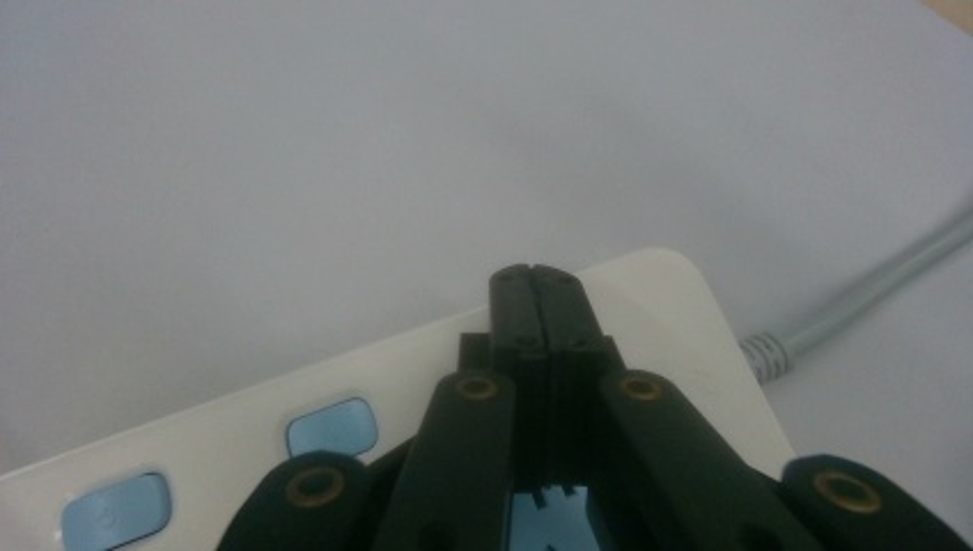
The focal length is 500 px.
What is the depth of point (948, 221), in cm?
16.5
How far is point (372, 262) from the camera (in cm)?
14.7
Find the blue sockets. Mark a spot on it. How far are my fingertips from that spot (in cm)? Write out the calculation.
Where the fingertips would meet: at (524, 313), depth ≈ 11.2 cm
Blue sockets: at (333, 423), depth ≈ 10.4 cm
Forward = object depth - fingertip depth = 10.4 - 11.2 = -0.8 cm
Right of the fingertips ≈ -4.1 cm
Down from the fingertips ≈ 2.2 cm
Distance = √(forward² + right² + down²) = √((-0.8)² + (-4.1)² + 2.2²) = 4.7 cm
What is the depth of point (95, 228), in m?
0.142
